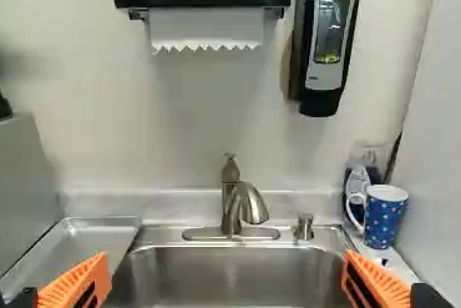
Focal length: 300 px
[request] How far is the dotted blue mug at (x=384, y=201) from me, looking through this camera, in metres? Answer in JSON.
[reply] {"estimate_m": 0.674}
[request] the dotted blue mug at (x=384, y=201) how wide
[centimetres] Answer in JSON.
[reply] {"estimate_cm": 13.6}
